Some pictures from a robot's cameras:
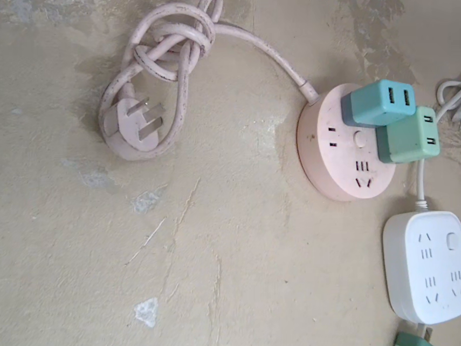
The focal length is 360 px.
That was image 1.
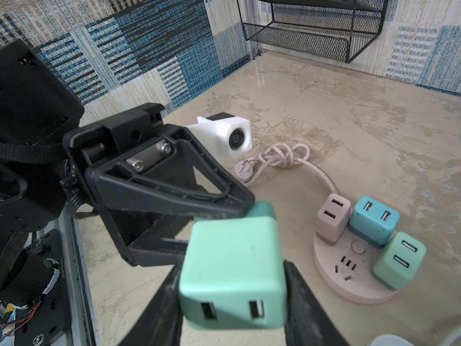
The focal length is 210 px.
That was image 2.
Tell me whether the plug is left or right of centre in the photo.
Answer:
right
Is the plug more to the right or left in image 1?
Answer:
left
